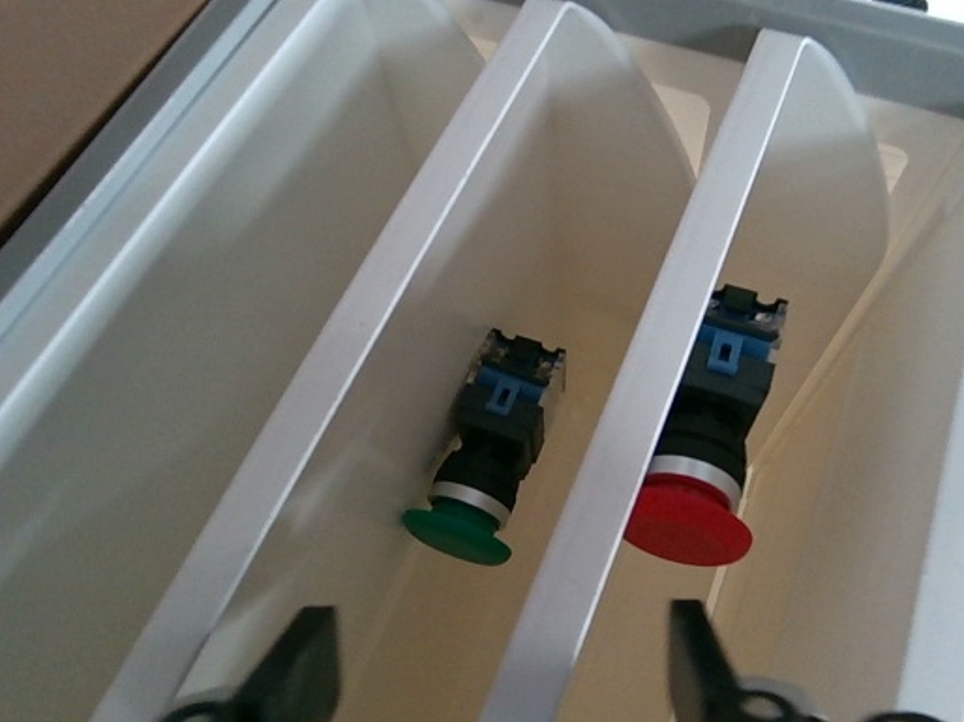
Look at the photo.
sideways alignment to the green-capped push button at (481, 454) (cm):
left 1.3
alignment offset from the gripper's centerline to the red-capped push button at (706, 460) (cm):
right 5.2, up 3.1
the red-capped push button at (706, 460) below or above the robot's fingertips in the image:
above
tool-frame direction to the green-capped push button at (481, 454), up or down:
up
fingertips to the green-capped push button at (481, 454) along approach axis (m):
0.081
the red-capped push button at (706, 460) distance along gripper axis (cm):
3.7
